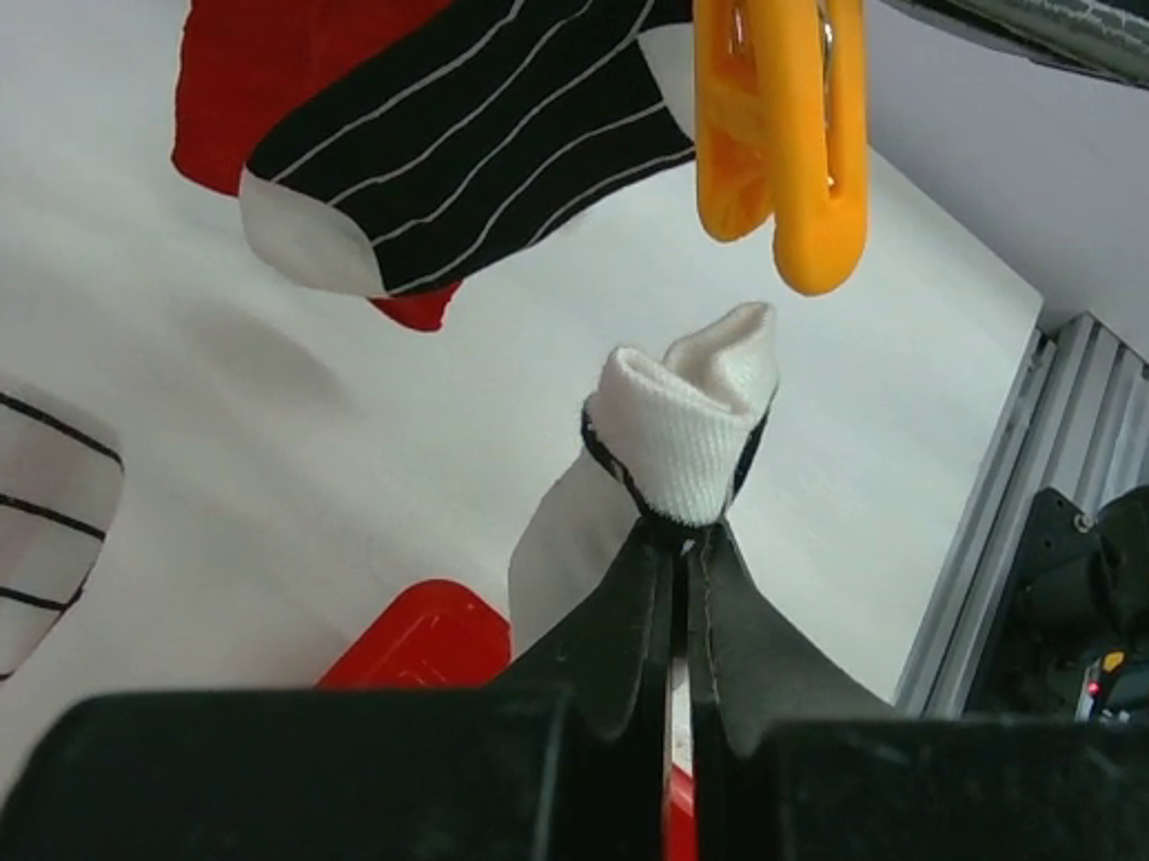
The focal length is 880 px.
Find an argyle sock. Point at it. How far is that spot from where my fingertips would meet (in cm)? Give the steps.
Where the fingertips would meet: pixel (662, 540), depth ~ 14.9 cm
Argyle sock: pixel (670, 431), depth ~ 12.0 cm
Forward = object depth - fingertip depth = 12.0 - 14.9 = -2.9 cm
Right of the fingertips ~ 0.1 cm
Down from the fingertips ~ -1.9 cm
Distance = sqrt(forward**2 + right**2 + down**2) = sqrt((-2.9)**2 + 0.1**2 + (-1.9)**2) = 3.5 cm
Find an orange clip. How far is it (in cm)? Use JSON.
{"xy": [779, 98], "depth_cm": 9.9}
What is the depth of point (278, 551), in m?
0.392
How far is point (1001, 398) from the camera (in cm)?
65.5
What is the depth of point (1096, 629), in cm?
51.7
